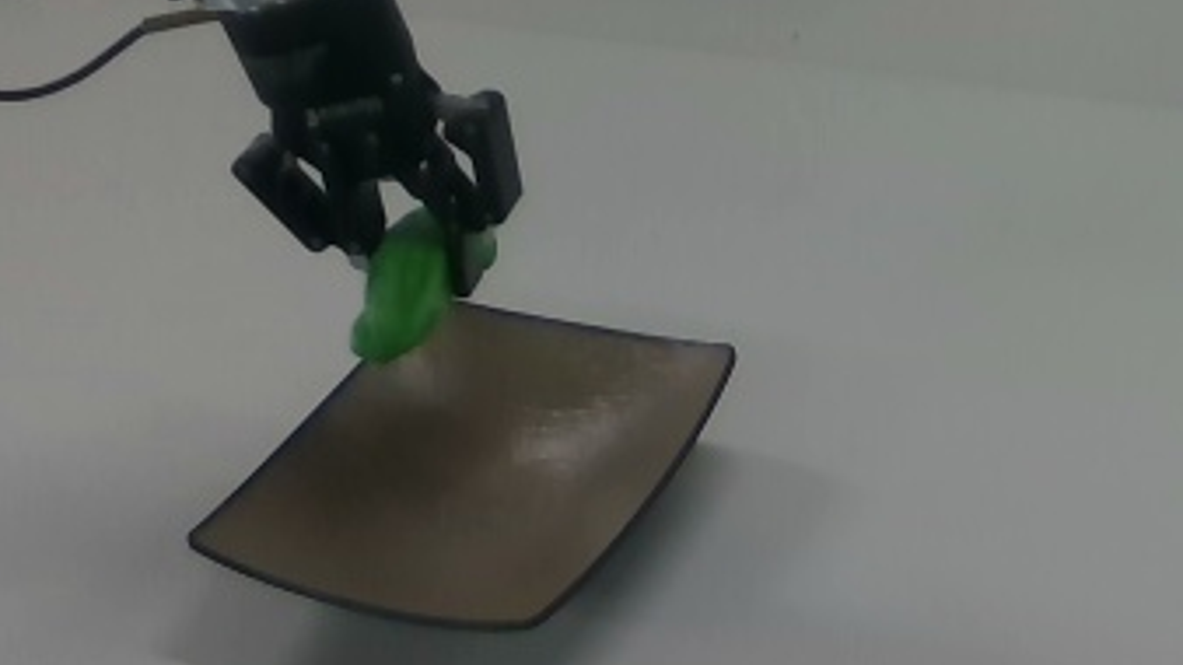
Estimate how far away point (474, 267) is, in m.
1.02
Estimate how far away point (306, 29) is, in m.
0.94
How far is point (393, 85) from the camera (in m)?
0.98
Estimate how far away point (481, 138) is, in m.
0.98
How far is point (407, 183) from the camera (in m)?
0.99
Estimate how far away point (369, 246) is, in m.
1.03
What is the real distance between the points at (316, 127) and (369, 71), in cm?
5.4
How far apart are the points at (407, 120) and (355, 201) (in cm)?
5.8
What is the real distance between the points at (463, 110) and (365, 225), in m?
0.10
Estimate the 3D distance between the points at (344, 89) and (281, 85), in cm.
2.8
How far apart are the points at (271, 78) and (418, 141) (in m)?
0.07
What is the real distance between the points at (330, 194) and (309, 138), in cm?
2.8
